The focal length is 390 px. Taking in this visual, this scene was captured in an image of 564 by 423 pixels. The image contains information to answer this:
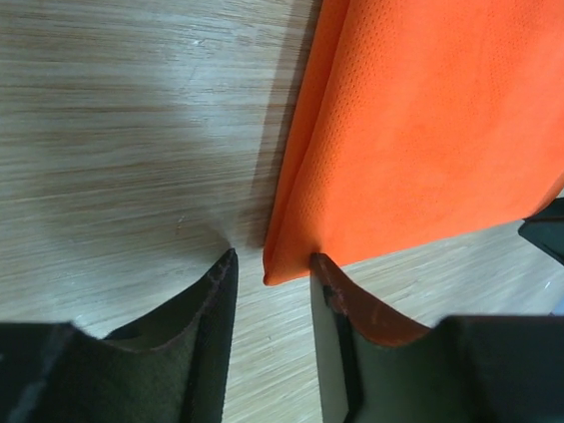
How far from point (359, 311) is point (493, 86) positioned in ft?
0.390

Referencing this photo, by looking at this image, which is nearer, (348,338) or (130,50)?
(348,338)

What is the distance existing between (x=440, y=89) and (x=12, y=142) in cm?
13.1

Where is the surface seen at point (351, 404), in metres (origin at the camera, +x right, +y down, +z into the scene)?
(0.011, 0.030, 0.062)

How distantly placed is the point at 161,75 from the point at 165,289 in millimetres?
77

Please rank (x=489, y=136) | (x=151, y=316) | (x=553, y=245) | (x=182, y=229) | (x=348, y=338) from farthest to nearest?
1. (x=553, y=245)
2. (x=489, y=136)
3. (x=182, y=229)
4. (x=151, y=316)
5. (x=348, y=338)

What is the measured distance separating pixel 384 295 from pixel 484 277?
15.4 centimetres

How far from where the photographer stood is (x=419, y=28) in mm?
114

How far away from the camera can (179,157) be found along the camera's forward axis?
11.5 centimetres

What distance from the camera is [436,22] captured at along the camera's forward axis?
0.117 m

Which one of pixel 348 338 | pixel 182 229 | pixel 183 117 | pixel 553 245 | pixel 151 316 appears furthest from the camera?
pixel 553 245

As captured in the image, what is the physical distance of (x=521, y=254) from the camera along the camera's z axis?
37.9 centimetres

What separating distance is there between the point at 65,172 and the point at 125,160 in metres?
0.015

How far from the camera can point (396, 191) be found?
15.7 centimetres

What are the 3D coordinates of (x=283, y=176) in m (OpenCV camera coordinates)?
(0.001, -0.013, 0.138)

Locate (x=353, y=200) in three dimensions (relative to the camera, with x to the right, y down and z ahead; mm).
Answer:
(26, -4, 145)

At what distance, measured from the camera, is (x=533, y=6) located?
0.139 metres

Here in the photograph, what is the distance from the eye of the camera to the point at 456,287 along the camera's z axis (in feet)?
1.059

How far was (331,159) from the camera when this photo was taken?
0.128m

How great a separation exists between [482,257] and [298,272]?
0.745 ft

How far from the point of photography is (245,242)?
0.152 metres

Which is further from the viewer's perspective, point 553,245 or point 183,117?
point 553,245

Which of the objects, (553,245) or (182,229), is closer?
(182,229)
